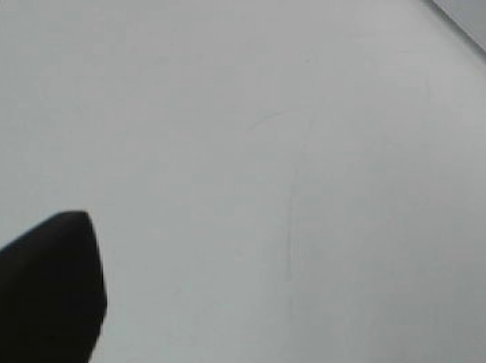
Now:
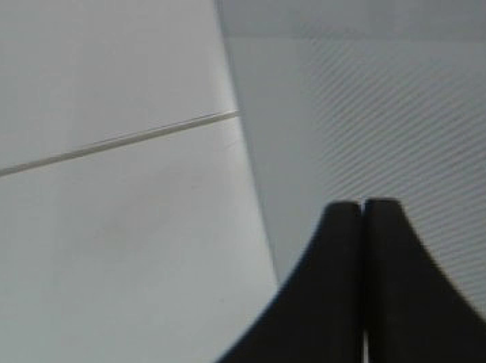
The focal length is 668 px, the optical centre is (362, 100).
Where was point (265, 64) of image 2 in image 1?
out of view
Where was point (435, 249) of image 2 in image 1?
out of view
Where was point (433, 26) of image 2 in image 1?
out of view
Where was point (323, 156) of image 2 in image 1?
out of view
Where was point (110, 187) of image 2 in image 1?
out of view
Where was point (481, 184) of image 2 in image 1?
out of view
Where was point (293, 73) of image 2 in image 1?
out of view
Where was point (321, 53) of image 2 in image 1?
out of view
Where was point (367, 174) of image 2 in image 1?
out of view
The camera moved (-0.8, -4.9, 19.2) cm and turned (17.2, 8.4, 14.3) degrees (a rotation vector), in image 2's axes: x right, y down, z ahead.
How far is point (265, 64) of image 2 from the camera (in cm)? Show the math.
Same point in image 1: out of view, so can't triangulate
Estimated depth ~ 23.9 cm
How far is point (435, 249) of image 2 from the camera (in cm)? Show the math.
Same point in image 1: out of view, so can't triangulate
Estimated depth ~ 22.0 cm
